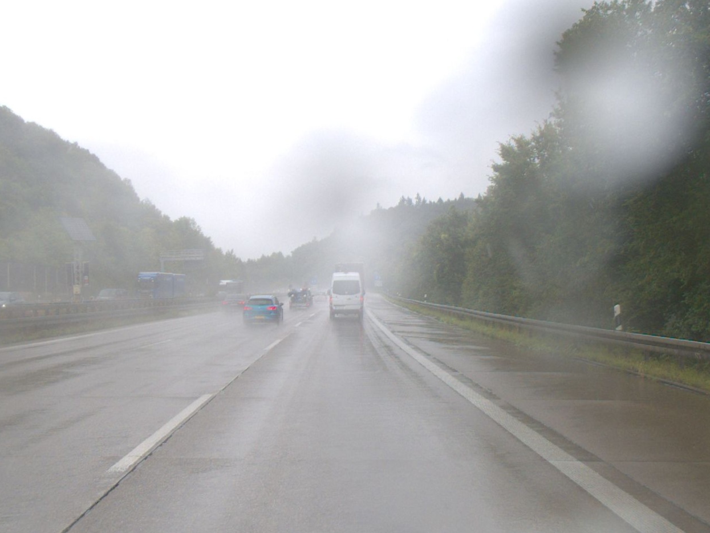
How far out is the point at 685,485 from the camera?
24.0 ft

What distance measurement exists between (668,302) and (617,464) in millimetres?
20923

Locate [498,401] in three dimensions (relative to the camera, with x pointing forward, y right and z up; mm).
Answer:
(13000, 2025, -1812)

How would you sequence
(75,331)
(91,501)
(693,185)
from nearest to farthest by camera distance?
(91,501) < (693,185) < (75,331)

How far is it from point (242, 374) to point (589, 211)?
22.6 metres

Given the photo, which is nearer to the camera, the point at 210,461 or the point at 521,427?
the point at 210,461

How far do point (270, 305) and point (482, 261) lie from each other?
25.6 m

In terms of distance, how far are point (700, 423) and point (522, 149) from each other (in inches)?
1545

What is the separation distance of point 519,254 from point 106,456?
4396 cm

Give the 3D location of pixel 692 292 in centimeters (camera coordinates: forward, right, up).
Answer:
(2514, 914, -67)

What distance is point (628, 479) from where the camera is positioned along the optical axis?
24.5 ft

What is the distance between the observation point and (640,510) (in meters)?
6.54

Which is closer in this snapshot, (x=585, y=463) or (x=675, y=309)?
(x=585, y=463)

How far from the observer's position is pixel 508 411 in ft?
38.6

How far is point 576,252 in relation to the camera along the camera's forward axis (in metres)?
37.3

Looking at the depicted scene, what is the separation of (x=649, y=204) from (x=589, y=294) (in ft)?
28.2

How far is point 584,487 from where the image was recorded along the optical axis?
710 centimetres

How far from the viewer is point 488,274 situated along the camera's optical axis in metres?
65.6

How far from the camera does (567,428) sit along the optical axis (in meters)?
10.2

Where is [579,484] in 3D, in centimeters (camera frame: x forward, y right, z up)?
(729, 177, -164)

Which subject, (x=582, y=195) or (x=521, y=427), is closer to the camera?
(x=521, y=427)

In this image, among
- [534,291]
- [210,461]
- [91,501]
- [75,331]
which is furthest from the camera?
[534,291]

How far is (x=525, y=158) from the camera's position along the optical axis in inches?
1890
